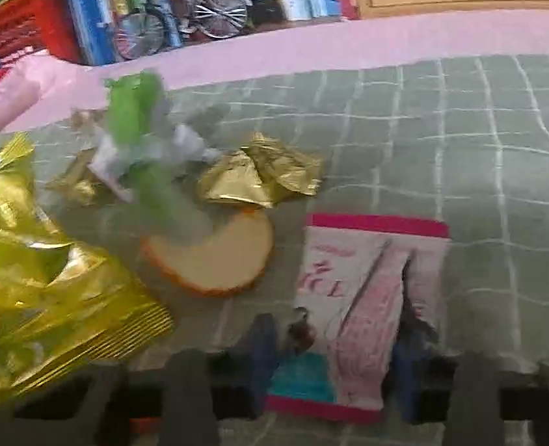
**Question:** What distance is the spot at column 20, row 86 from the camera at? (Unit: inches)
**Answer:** 21.7 in

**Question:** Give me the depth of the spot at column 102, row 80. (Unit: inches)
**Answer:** 20.8 in

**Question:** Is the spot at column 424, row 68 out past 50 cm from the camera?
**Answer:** no

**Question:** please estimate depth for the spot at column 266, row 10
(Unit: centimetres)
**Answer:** 53.9 cm

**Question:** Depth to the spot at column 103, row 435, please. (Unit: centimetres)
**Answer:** 6.7 cm

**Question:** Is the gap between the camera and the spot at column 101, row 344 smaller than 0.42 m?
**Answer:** yes

